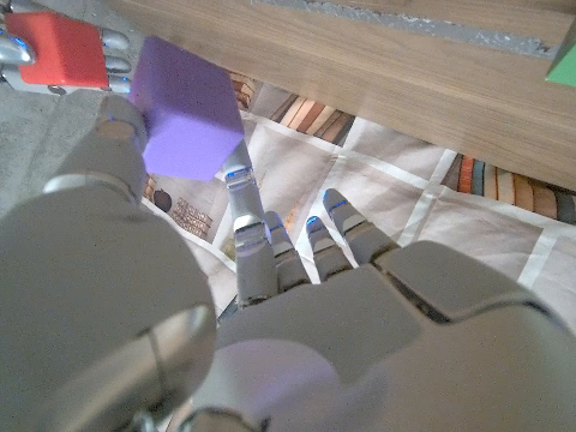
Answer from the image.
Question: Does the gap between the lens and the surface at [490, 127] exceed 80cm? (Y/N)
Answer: N.

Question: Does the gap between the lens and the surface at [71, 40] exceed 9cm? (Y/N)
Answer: Y.

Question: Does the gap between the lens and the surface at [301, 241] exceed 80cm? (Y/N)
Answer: N.

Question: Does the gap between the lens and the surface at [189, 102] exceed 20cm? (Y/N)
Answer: N.

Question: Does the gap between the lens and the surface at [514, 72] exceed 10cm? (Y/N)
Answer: Y.

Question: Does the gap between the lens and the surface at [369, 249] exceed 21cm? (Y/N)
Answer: N.

